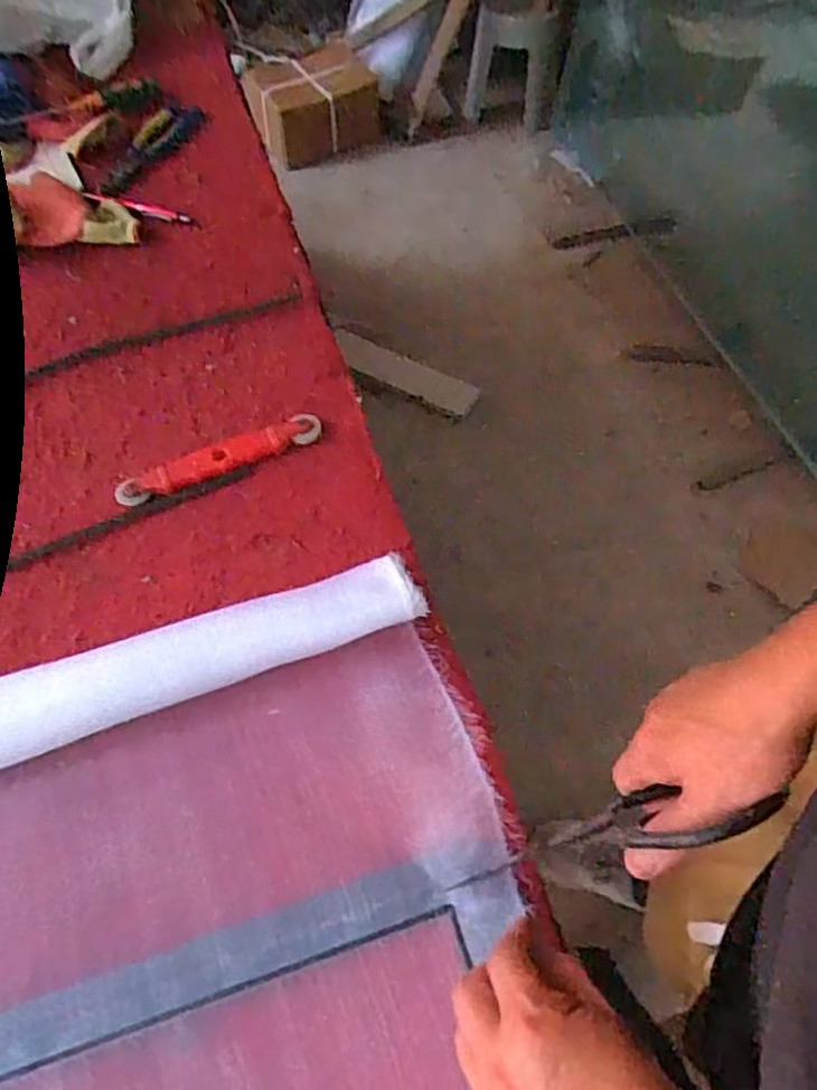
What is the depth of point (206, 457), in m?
0.680
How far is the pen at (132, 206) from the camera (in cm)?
88.5
